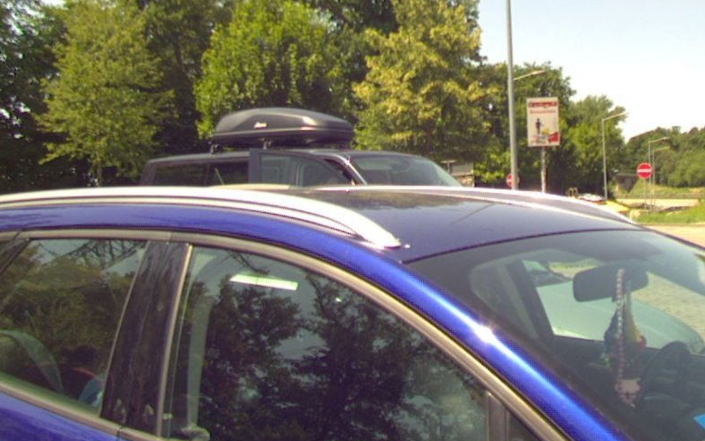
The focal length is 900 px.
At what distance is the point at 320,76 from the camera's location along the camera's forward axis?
36671 mm

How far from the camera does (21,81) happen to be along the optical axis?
37.3m

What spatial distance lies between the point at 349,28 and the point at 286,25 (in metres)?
37.4

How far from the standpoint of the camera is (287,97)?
34.8m

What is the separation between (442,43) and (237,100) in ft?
39.9

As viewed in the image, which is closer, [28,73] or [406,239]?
[406,239]

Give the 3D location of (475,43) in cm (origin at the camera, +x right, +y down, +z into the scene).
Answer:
(331, -463, 2394)

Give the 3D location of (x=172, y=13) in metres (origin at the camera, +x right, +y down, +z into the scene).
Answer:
(-9.49, -10.70, 47.44)

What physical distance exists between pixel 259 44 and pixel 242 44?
113cm

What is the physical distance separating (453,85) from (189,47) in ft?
93.4

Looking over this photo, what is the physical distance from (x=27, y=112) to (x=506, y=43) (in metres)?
21.3

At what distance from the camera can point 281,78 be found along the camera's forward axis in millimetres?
34661

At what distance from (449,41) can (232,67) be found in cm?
1309

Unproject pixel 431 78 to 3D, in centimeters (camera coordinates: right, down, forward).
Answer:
(216, -376, 2420)

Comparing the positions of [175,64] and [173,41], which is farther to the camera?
[175,64]

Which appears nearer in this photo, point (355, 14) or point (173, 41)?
point (173, 41)

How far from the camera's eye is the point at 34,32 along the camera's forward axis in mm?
39667

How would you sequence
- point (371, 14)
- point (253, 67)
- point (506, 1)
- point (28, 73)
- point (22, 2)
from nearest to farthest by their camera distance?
point (506, 1)
point (253, 67)
point (28, 73)
point (22, 2)
point (371, 14)

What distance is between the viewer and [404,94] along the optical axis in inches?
930

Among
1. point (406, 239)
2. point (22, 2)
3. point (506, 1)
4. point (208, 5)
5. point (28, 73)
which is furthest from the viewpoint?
point (208, 5)

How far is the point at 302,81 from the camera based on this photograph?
3496cm

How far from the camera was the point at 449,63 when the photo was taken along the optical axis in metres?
24.3

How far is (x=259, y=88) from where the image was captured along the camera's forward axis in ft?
113
